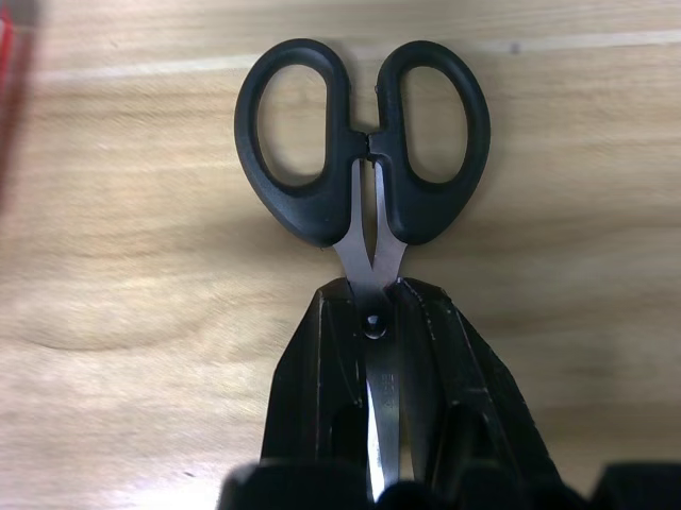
> What distance is pixel x=336, y=169 from the camera at? Answer in a sentence.
It's roughly 10.4 cm from the lens.
> What is the distance between the camera and pixel x=665, y=318? Tell me briefly.
Close to 11.1 cm.
> Give me the range from the camera to pixel x=494, y=184. Answer in a sentence.
I'd estimate 11.7 cm.
